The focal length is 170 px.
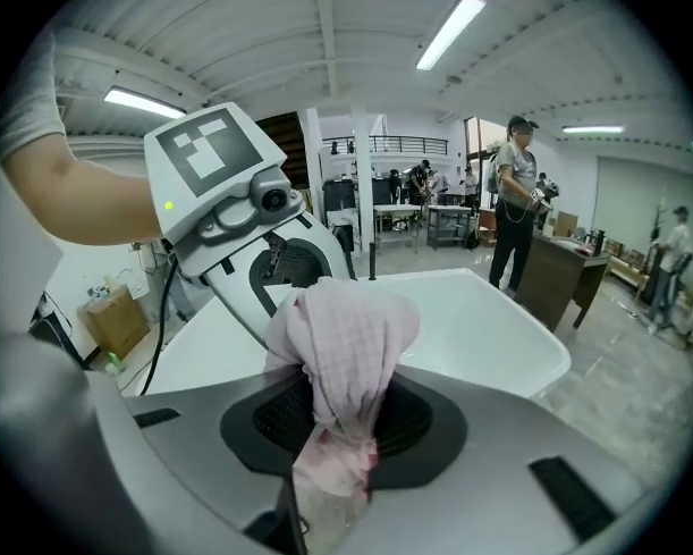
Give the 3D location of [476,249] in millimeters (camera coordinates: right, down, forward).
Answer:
(2525, -549, 2815)

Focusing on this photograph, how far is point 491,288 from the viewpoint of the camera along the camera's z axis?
683mm

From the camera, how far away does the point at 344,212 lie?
2514 millimetres

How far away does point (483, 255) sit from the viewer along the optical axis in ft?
8.30

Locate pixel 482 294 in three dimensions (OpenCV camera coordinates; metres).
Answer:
(0.670, 0.085, 0.709)

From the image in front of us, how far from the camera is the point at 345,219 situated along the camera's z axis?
8.331 feet

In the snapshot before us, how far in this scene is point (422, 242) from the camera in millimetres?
3296

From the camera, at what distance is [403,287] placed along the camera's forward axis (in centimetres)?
86.5

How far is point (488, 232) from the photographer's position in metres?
2.85

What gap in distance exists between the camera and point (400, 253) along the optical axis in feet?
9.50

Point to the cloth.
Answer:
(340, 333)
